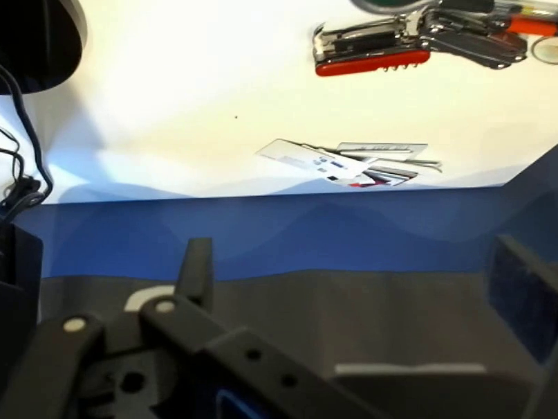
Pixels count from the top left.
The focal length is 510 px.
- Can you tell how far point (38, 384) is from the camera in centimetres? Roughly is fine.
= 9
- Has point (448, 393) got more than 6 cm of space between it and the camera? Write 1 for yes and 0 for no.
= 1
- what is distance of point (300, 11) to the camera
Answer in centimetres. Roughly is fine.
= 35
